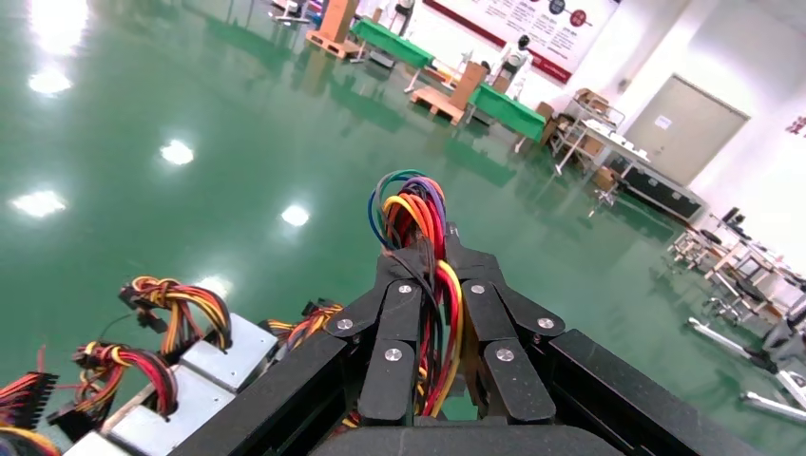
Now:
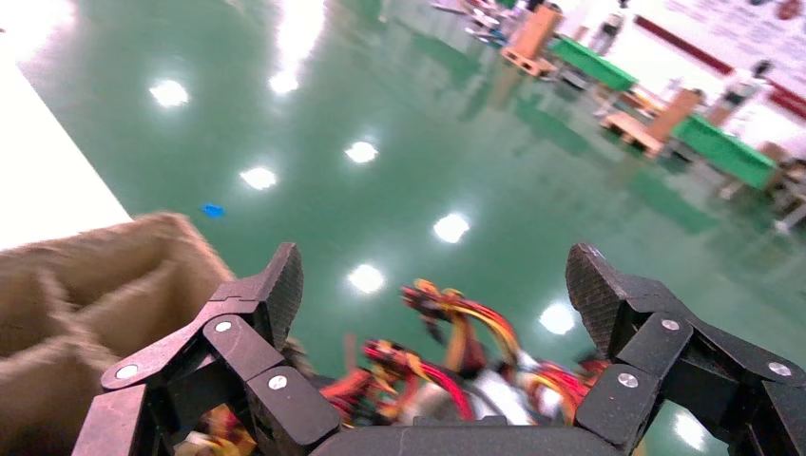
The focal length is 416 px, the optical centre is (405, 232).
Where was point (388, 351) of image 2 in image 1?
[91, 351]
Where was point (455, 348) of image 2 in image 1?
[171, 331]
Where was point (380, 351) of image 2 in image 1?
[84, 352]
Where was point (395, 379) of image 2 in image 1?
[102, 373]
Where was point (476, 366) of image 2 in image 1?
[191, 343]
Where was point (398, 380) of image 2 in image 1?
[106, 373]
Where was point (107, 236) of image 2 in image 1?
out of view
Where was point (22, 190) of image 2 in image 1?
out of view
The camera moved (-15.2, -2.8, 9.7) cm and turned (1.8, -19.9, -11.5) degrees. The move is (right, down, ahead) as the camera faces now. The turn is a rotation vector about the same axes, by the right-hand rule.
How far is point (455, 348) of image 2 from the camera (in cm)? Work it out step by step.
Same point in image 1: (171, 331)
Lens distortion: small
Without the rotation = (171, 331) rotated by (-1.8, 19.9, 11.5) degrees = (320, 302)
Shift in x = 320 - 455 = -135 px
Pixels from centre = 320 - 405 = -85 px
Depth = (focal length · move right - pixels from centre · move ahead) / shift = (416 · (-15.2) - (-85) · 9.7) / (-135) = (-6323.2 - (-824.5)) / (-135) = -5498.7 / (-135) = 40.7 cm
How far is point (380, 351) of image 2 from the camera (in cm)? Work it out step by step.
Same point in image 1: (84, 352)
Lens distortion: small
Without the rotation = (84, 352) rotated by (-1.8, 19.9, 11.5) degrees = (255, 301)
Shift in x = 255 - 380 = -125 px
Pixels from centre = 255 - 405 = -150 px
Depth = (focal length · move right - pixels from centre · move ahead) / shift = (416 · (-15.2) - (-150) · 9.7) / (-125) = (-6323.2 - (-1455)) / (-125) = -4868.2 / (-125) = 38.9 cm
